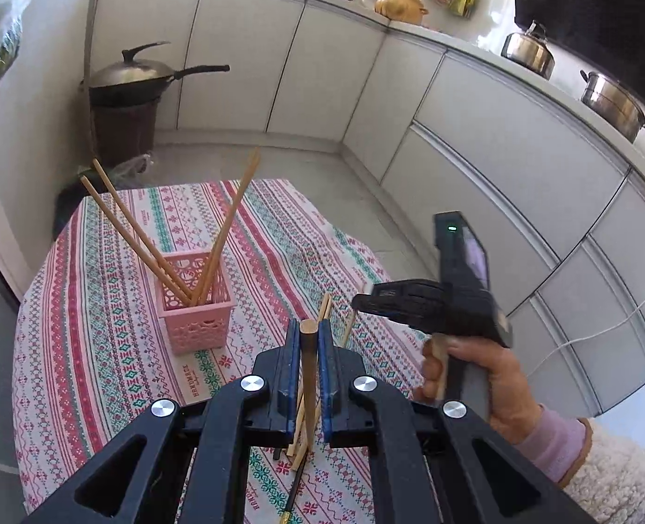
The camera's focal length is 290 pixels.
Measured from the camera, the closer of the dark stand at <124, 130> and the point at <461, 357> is the point at <461, 357>.
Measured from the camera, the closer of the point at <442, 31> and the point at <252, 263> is the point at <252, 263>.
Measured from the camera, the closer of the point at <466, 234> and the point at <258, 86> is the point at <466, 234>.
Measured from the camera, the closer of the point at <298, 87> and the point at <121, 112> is the point at <121, 112>.
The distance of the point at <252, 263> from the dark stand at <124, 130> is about 71 centimeters.
